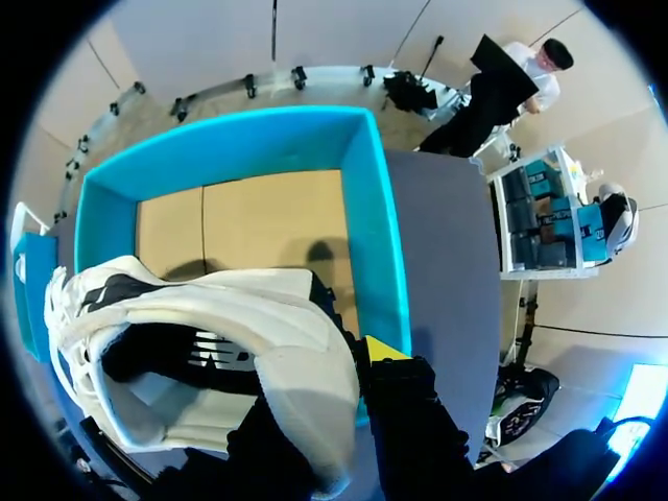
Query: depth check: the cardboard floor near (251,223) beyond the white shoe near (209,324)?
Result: yes
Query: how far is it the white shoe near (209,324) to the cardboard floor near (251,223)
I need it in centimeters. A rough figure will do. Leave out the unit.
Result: 24
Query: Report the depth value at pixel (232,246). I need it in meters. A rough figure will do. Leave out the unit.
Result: 0.27
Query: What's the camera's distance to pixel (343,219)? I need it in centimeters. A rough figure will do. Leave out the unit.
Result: 31
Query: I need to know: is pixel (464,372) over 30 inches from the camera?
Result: no
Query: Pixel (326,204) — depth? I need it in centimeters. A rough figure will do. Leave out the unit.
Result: 30
